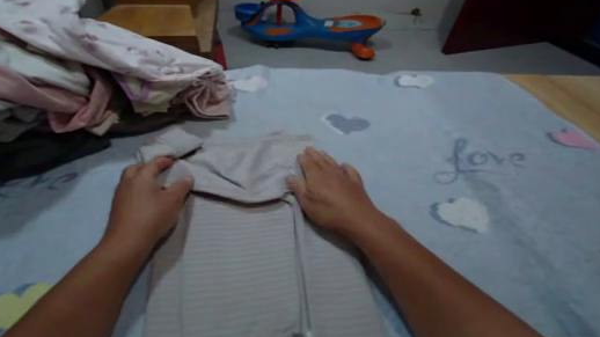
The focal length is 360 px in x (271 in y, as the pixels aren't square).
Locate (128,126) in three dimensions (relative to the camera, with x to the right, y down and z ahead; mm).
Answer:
(-248, -81, 510)

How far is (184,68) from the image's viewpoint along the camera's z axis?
1.588ft

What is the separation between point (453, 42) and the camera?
188.7 cm

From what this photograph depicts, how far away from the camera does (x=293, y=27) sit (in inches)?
71.63

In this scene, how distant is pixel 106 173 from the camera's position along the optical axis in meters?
0.477

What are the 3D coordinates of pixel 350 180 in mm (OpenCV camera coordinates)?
(63, 15, 467)

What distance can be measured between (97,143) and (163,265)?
25.8 centimetres

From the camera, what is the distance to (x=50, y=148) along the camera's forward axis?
0.462 m

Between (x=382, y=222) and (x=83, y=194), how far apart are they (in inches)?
13.78

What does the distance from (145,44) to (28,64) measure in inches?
5.62

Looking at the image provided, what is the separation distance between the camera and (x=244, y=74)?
689 mm

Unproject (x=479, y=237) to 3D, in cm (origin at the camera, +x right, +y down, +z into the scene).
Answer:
(20.0, 9.6, 44.3)

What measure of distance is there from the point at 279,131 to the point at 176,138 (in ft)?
0.513

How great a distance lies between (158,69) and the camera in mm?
455

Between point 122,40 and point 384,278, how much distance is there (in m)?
0.477

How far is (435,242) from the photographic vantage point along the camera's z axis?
1.447 feet

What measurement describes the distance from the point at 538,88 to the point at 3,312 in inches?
34.57

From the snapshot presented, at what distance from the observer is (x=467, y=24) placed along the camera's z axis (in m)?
1.747
